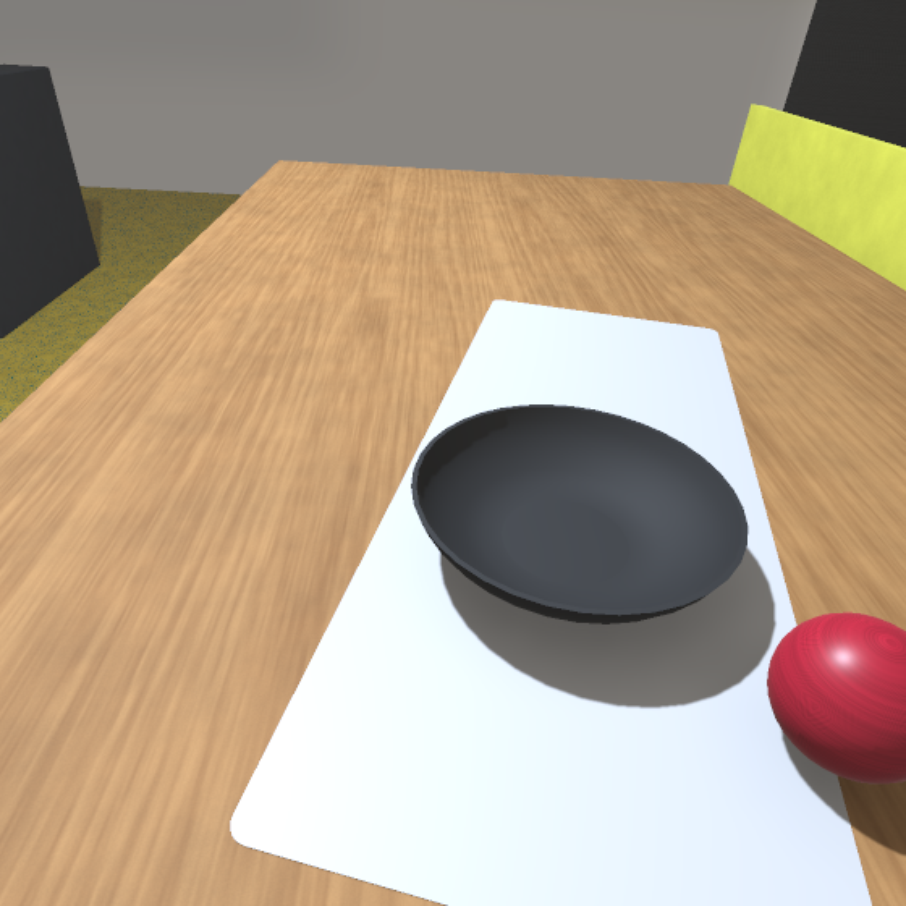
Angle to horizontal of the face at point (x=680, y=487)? 48°.
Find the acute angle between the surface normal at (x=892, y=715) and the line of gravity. 50°.
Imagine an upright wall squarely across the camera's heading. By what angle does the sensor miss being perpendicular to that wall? 55°.
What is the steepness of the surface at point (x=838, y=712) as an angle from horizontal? 64°.
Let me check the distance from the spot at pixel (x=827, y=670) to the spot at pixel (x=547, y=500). 19 centimeters.
